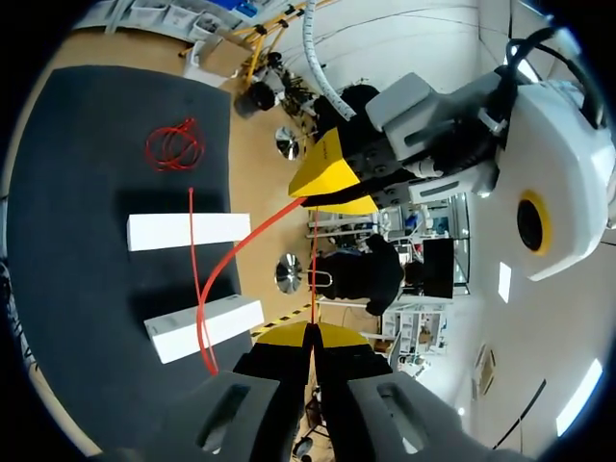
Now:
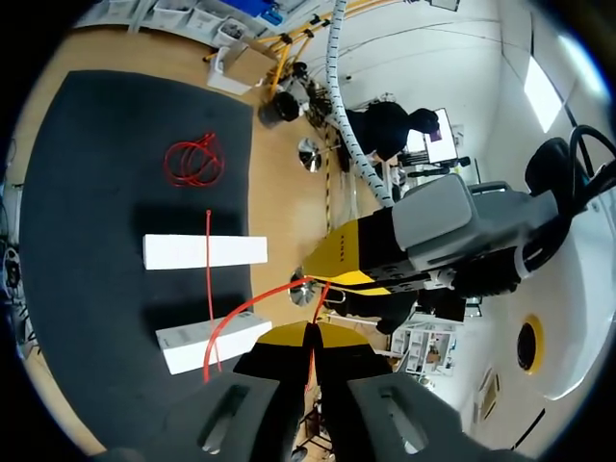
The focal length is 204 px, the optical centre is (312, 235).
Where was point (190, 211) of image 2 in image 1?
[172, 193]
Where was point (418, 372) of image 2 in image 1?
[411, 353]
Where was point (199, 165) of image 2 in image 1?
[180, 149]
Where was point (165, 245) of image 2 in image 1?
[149, 224]
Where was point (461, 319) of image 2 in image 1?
[450, 296]
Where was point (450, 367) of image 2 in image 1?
[444, 346]
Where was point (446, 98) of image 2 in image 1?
hidden
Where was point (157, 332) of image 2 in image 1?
[145, 322]
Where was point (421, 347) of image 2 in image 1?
[412, 329]
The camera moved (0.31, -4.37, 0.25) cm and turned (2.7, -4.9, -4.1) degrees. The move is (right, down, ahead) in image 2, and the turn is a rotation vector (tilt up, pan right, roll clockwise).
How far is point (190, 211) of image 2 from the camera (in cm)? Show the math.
In image 1: (172, 193)
Lens distortion: too large to triangulate
Depth ≈ 42.5 cm
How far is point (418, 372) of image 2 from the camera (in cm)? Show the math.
In image 1: (411, 353)
Lens distortion: too large to triangulate
Depth ≈ 346.4 cm
